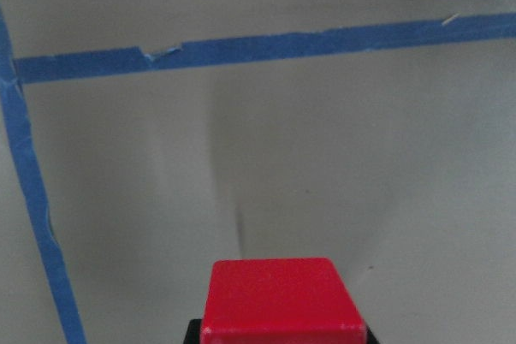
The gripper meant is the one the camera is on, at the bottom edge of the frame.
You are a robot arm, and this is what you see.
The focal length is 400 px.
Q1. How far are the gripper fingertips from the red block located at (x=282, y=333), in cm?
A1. 4.5

